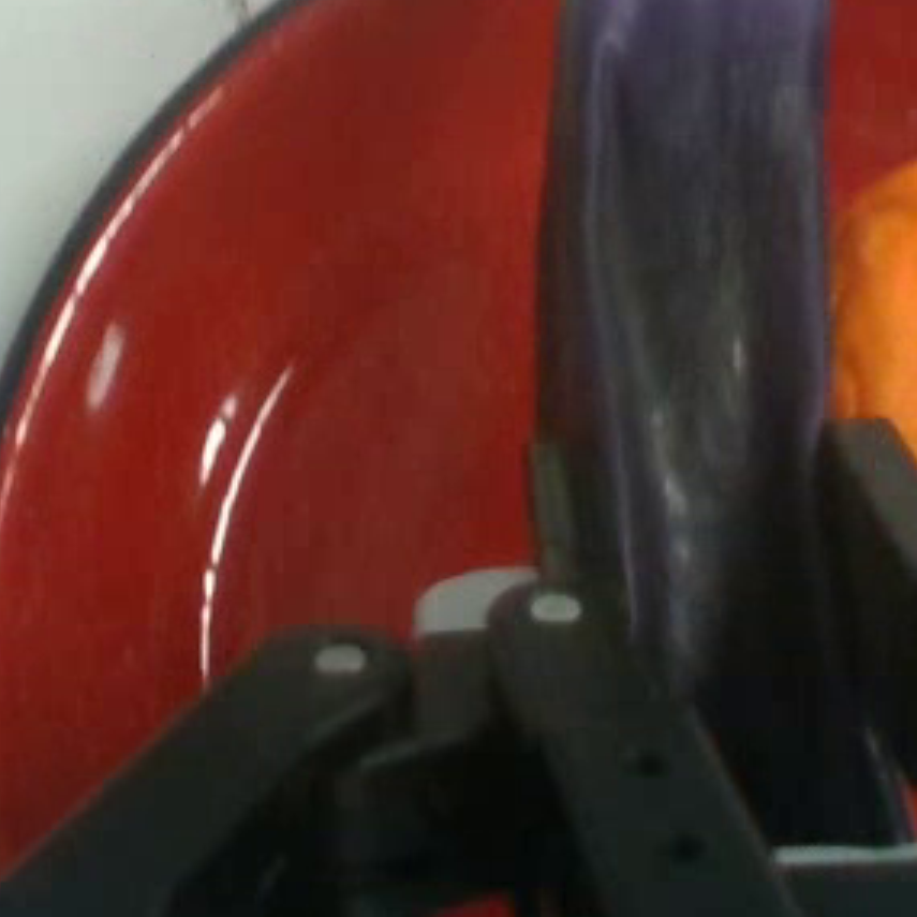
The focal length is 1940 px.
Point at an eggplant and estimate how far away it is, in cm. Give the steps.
Location: (686, 342)
Endpoints: (545, 186), (821, 167)
Size in the image = √((821 − 545)² + (186 − 167)²) = 277 px
True size ≈ 2.6 cm
Depth = focal length × true size ÷ size in the image = 1940 × 2.6 ÷ 277 = 18.2 cm
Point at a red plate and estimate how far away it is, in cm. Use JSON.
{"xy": [265, 413], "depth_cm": 30.0}
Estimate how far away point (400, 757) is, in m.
0.129
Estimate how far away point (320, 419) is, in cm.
30.1
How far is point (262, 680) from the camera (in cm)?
13.1
